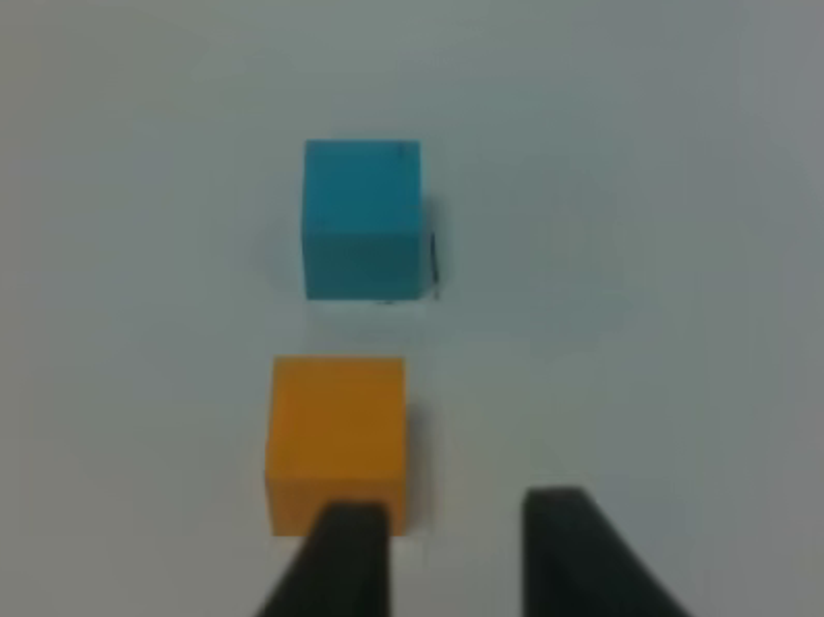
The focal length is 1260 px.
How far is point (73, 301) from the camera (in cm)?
44.0
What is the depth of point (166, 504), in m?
0.393
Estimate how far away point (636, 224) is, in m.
0.467
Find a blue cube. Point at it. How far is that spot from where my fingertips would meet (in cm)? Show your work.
Where the fingertips would meet: at (428, 554), depth ≈ 12.0 cm
Blue cube: at (363, 226), depth ≈ 41.5 cm
Ahead = object depth - fingertip depth = 41.5 - 12.0 = 29.5 cm
Right of the fingertips ≈ -1.5 cm
Down from the fingertips ≈ -3.4 cm
Distance = √(ahead² + right² + down²) = √(29.5² + (-1.5)² + (-3.4)²) = 29.7 cm
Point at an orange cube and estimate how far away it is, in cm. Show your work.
Pixel: (340, 408)
Opposite edges: (268, 446), (404, 446)
Size in pixels = 404 - 268 = 136 px
True size ≈ 4.0 cm
Distance from the camera = focal length × true size / size in pixels = 1260 × 4.0 / 136 = 37.1 cm
